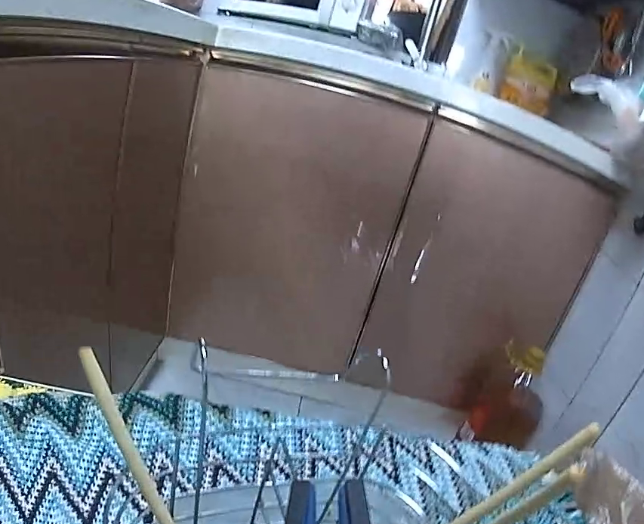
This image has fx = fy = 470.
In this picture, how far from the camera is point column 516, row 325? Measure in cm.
100.1 centimeters.
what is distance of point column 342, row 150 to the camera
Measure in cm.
89.9 centimeters.
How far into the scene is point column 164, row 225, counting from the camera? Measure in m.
0.895 meters.
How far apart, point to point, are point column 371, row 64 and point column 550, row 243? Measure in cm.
52.3 centimeters.
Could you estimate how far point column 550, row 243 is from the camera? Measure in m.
0.929 meters.
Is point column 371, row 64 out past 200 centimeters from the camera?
Nope.
